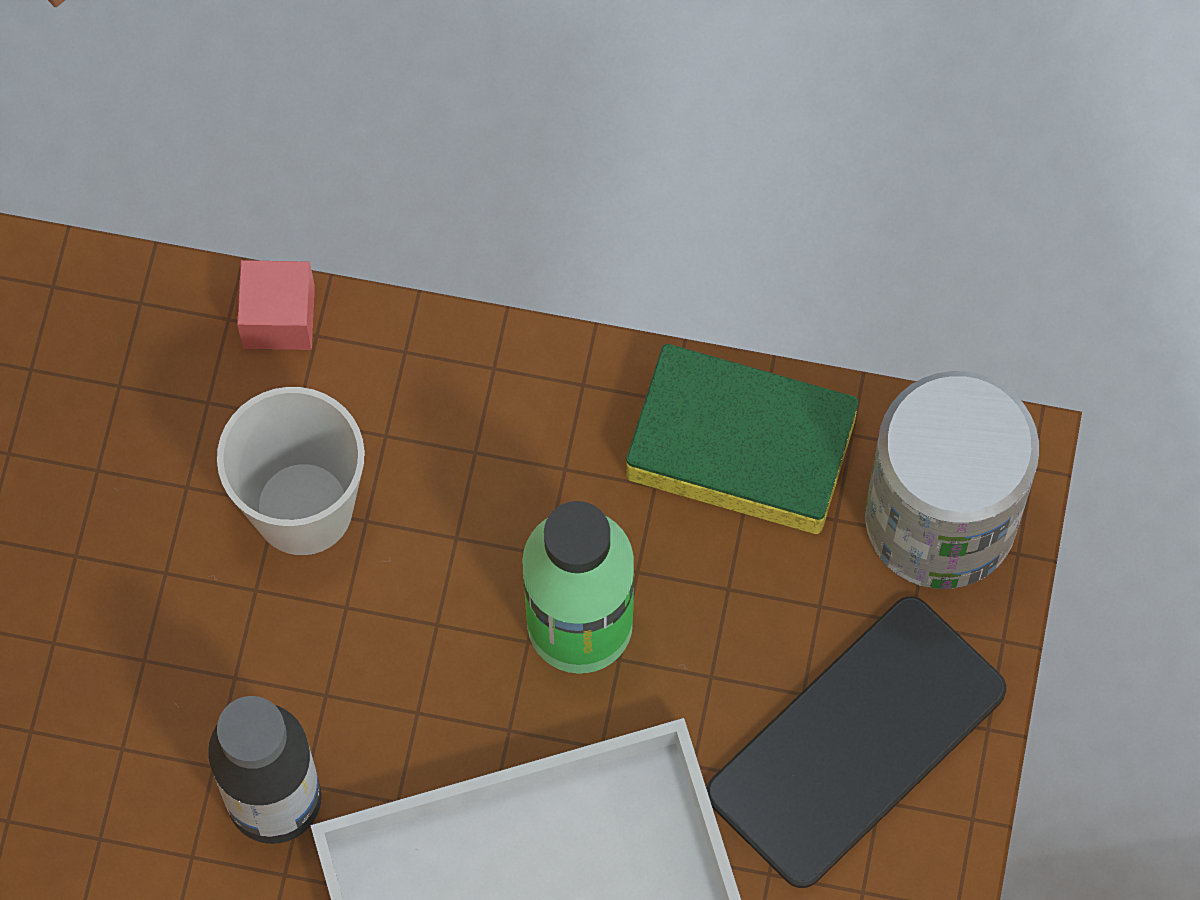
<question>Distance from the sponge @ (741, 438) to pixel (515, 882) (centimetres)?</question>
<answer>The Euclidean distance from pixel (515, 882) to the sponge @ (741, 438) measures 24 cm.</answer>
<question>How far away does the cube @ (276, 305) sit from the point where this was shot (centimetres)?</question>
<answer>The range from the camera to the cube @ (276, 305) is 189 cm.</answer>
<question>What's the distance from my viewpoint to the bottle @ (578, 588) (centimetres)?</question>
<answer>The bottle @ (578, 588) sits 176 cm from the camera.</answer>
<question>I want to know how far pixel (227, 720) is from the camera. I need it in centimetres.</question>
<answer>As far as I can tell, pixel (227, 720) is 173 cm from the camera.</answer>
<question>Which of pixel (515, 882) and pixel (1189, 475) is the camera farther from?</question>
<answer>As for pixel (515, 882) and pixel (1189, 475), the farther away is pixel (1189, 475).</answer>
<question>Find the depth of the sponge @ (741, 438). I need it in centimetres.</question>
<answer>From the viewpoint of this photo, the sponge @ (741, 438) is 187 cm away.</answer>
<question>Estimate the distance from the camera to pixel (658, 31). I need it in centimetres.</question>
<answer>Along the camera's viewing axis, pixel (658, 31) is 274 cm out.</answer>
